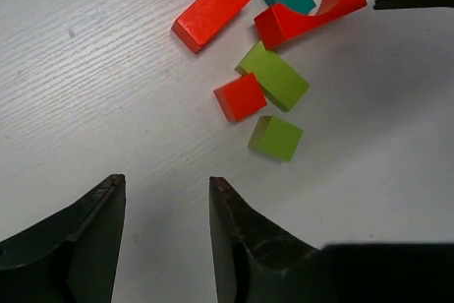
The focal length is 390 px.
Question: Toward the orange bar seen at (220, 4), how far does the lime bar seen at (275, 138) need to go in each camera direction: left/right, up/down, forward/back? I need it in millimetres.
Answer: left: 39 millimetres, up: 89 millimetres, back: 10 millimetres

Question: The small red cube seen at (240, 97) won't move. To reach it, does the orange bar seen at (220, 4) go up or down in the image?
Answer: down

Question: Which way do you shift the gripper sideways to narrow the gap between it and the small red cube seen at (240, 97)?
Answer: right

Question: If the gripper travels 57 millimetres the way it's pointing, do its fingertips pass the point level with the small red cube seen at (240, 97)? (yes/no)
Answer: no

